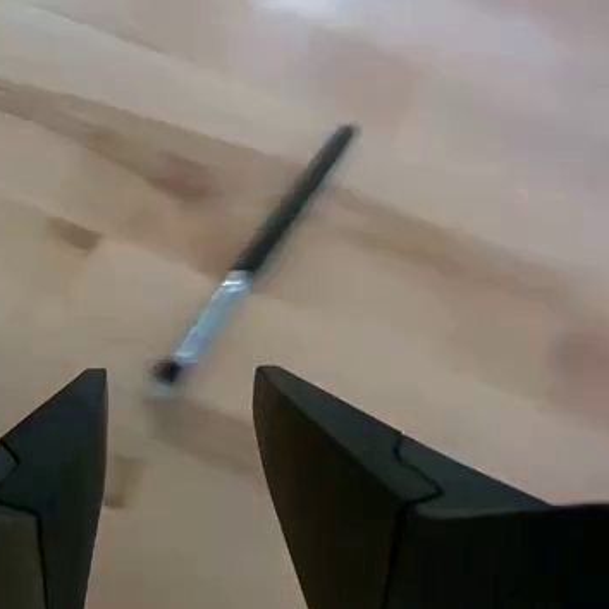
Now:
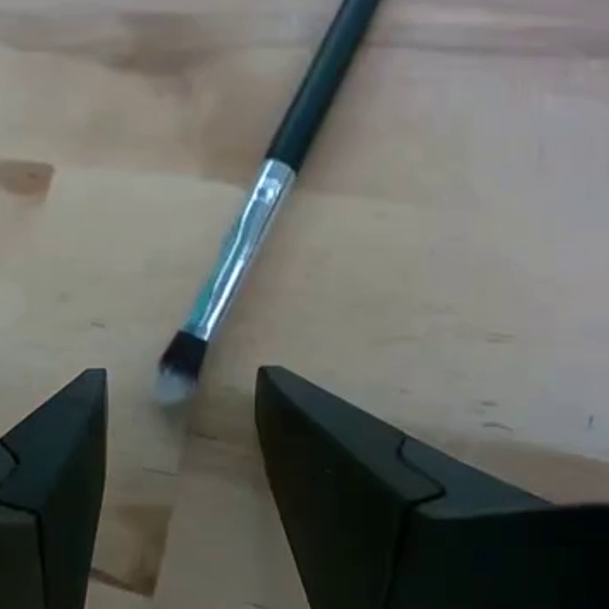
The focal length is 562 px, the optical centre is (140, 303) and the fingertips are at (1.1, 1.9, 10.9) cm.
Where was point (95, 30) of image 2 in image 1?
[145, 156]
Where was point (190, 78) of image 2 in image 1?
[196, 205]
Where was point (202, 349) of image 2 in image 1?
[178, 372]
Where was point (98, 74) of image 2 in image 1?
[142, 185]
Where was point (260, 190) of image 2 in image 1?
[226, 285]
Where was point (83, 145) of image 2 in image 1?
[122, 227]
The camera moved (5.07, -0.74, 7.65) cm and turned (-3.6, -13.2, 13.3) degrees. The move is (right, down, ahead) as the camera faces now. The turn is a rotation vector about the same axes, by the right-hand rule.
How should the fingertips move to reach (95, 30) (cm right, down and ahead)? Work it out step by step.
Match in image 1: (145, 156)
Lens distortion: small
Corrected for the turn = (145, 156) rotated by (3.6, 13.2, -13.3) degrees = (237, 102)
Shift in x = 237 − 95 = 142 px
Pixels from centre = 237 − 140 = 97 px
Depth = (focal length × move right − pixels from centre × move ahead) ÷ shift = (562 × 5.07 − 97 × 7.65) ÷ 142 = (2849.34 − 742.05) ÷ 142 = 2107.29 ÷ 142 = 14.8 cm
Right of the camera = (x − centre x) × depth ÷ focal length = (95 − 140) × 14.8 ÷ 562 = -1.2 cm
Down from the camera = (y − centre y) × depth ÷ focal length = (30 − 303) × 14.8 ÷ 562 = -7.2 cm
Offset = (right, down, depth) − fingertips = (-1.2, -7.2, 14.8) − (1.1, 1.9, 10.9) = (-2.3, -9.1, 3.9) cm
Is that point where the fingertips would close? no
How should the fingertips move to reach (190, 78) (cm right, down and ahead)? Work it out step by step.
Match in image 1: (196, 205)
Lens distortion: small
Corrected for the turn = (196, 205) rotated by (3.6, 13.2, -13.3) degrees = (302, 136)
Shift in x = 302 − 190 = 112 px
Pixels from centre = 302 − 140 = 162 px
Depth = (focal length × move right − pixels from centre × move ahead) ÷ shift = (562 × 5.07 − 162 × 7.65) ÷ 112 = (2849.34 − 1239.3) ÷ 112 = 1610.04 ÷ 112 = 14.4 cm
Right of the camera = (x − centre x) × depth ÷ focal length = (190 − 140) × 14.4 ÷ 562 = 1.3 cm
Down from the camera = (y − centre y) × depth ÷ focal length = (78 − 303) × 14.4 ÷ 562 = -5.8 cm
Offset = (right, down, depth) − fingertips = (1.3, -5.8, 14.4) − (1.1, 1.9, 10.9) = (0.2, -7.7, 3.5) cm
Is that point where the fingertips would close? no
